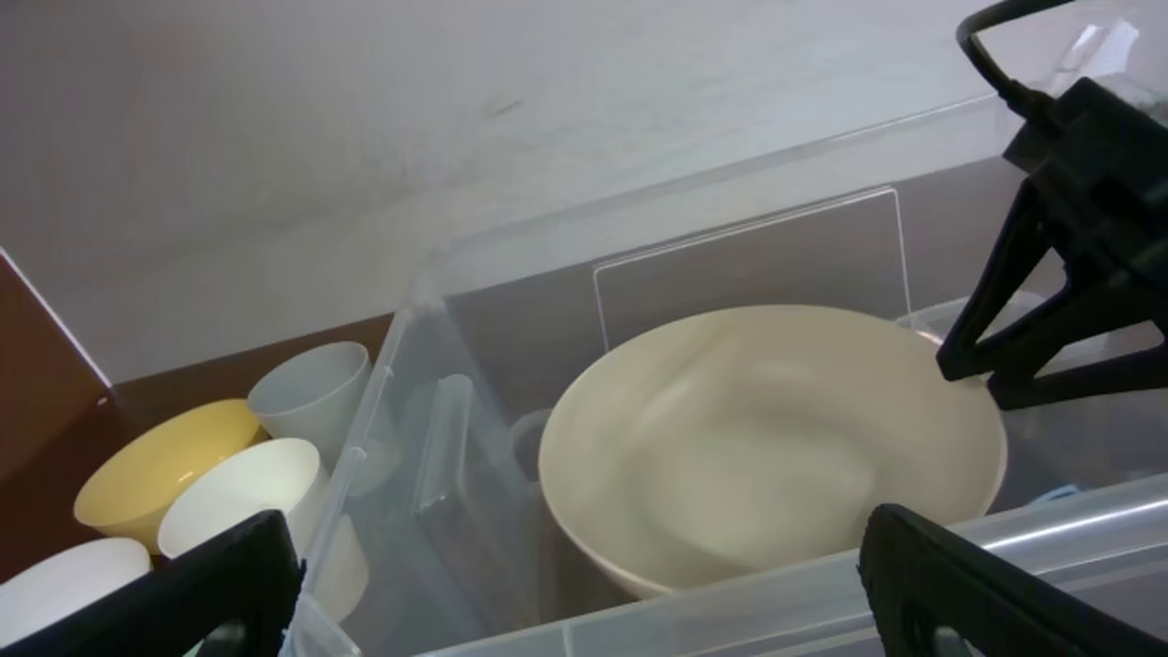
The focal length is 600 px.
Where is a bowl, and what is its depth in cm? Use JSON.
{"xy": [767, 438], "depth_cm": 30.4}
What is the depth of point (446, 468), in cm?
23.9
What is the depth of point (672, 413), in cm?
33.0
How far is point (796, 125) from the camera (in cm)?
57.5
